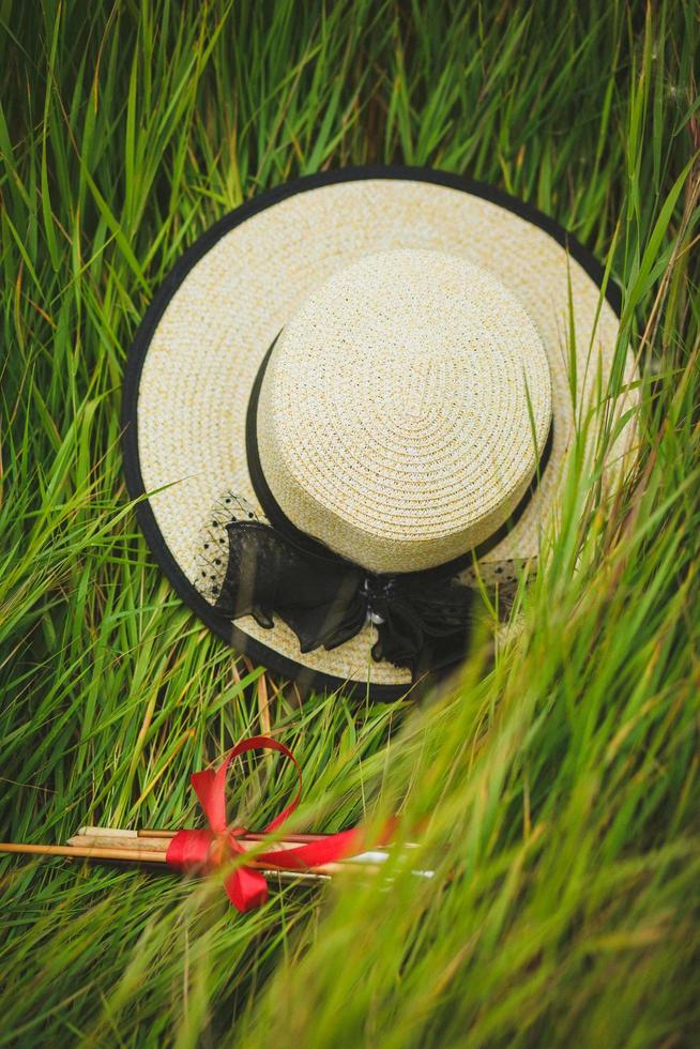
Query: What's the distance from my viewpoint to the hat crown? (Unit: cm)
Result: 70 centimetres
Query: quick q: the black lace bow at (344, 598) under 180 centimetres from the cam? Write 1 for yes and 0 for no.
Result: 1
Query: what is distance between the black lace bow at (344, 598) and the hat crown at (405, 410)
(Unit: cm)
Result: 14 centimetres
Query: distance camera the red ribbon
(Unit: cm)
Result: 73 centimetres
Query: Please tell me the depth of point (61, 389) as seen from the camera. (Unit: cm)
Result: 84 centimetres
Query: I'm trying to figure out if point (613, 898) or point (673, 149) is closer to the camera. Which?
Result: Point (613, 898)
Query: Need depth of point (366, 123) from the camera. (Unit: cm)
Result: 93 centimetres
